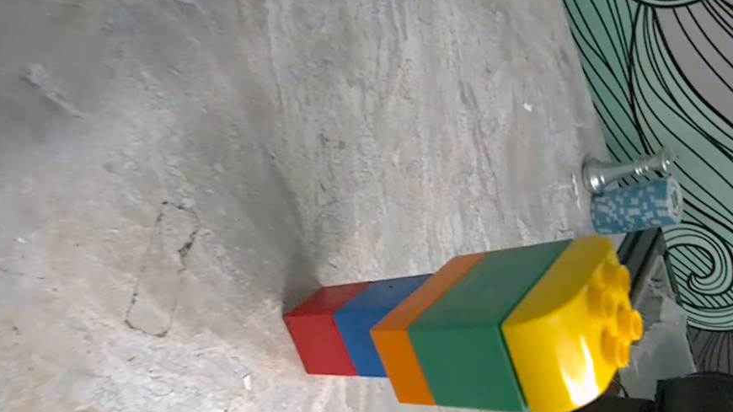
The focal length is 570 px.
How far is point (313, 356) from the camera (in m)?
0.29
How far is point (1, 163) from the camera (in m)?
0.21
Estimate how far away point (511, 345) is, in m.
0.18
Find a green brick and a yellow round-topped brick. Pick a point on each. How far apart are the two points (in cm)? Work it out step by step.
Green brick: pixel (462, 350), depth ≈ 19.7 cm
Yellow round-topped brick: pixel (574, 329), depth ≈ 17.6 cm
Gap in the image plane ≈ 3.2 cm
Depth gap = 19.7 - 17.6 = 2.1 cm
Distance = √(gap in the image plane² + depth gap²) = √(3.2² + 2.1²) = 3.8 cm
